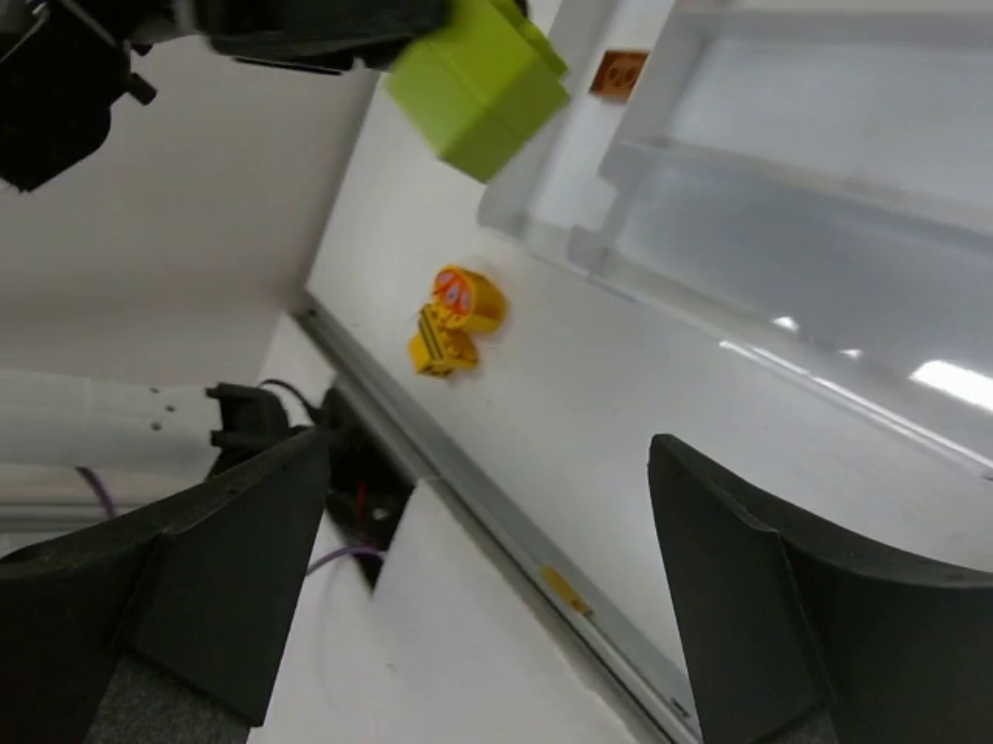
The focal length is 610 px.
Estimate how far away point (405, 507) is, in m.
0.516
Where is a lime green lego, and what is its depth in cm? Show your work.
Pixel: (477, 84)
Edge pixels: (431, 34), (533, 136)
Size in the image = √((533 - 431)² + (136 - 34)²) = 144 px
Actual size ≈ 4.1 cm
Distance = focal length × actual size / size in the image = 610 × 4.1 / 144 = 17.4 cm
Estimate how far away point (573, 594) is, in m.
0.383
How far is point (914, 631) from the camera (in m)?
0.051
